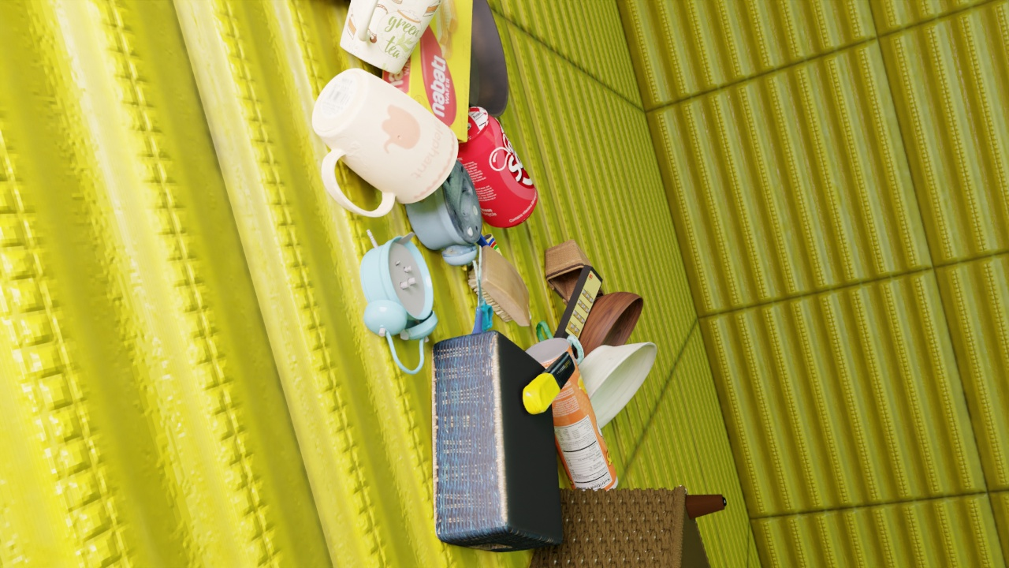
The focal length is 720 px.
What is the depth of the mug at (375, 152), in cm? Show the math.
Edges: (316, 98), (437, 189)
True size across the line of sight: about 12.8 cm
Size in pixels = sqrt((437 - 316)^2 + (189 - 98)^2) = 151 px
Depth = focal length * true size / size in pixels = 720 * 12.8 / 151 = 61.0 cm
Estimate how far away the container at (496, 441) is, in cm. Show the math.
Edges: (489, 330), (502, 551)
True size across the line of sight: about 21.5 cm
Size in pixels = sqrt((502 - 489)^2 + (551 - 330)^2) = 221 px
Depth = focal length * true size / size in pixels = 720 * 21.5 / 221 = 70.0 cm
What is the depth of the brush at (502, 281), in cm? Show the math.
Edges: (481, 247), (529, 325)
True size across the line of sight: about 10.8 cm
Size in pixels = sqrt((529 - 481)^2 + (325 - 247)^2) = 92 px
Depth = focal length * true size / size in pixels = 720 * 10.8 / 92 = 84.5 cm
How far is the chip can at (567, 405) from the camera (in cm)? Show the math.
Edges: (545, 340), (597, 489)
True size across the line of sight: about 20.5 cm
Size in pixels = sqrt((597 - 545)^2 + (489 - 340)^2) = 158 px
Depth = focal length * true size / size in pixels = 720 * 20.5 / 158 = 93.4 cm
